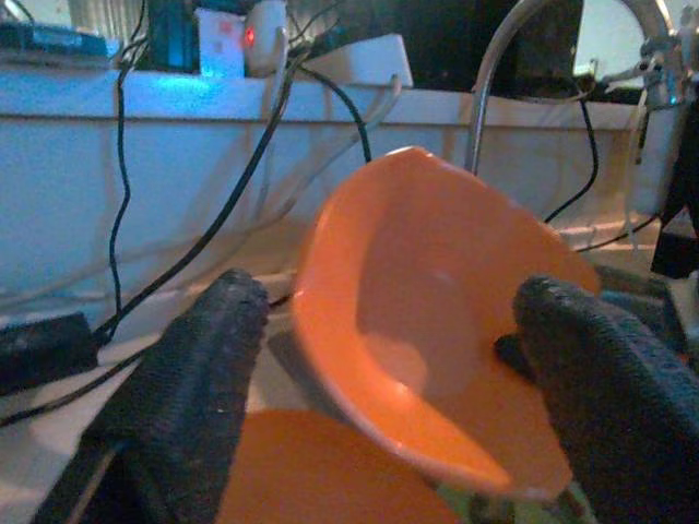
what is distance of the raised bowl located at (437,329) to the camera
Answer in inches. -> roughly 11 inches
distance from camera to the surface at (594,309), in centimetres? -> roughly 8 centimetres
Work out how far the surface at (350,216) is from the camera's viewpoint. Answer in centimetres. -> roughly 23 centimetres
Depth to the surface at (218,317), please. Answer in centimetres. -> roughly 8 centimetres
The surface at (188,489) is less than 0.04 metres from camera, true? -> no
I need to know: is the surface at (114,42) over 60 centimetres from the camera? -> no
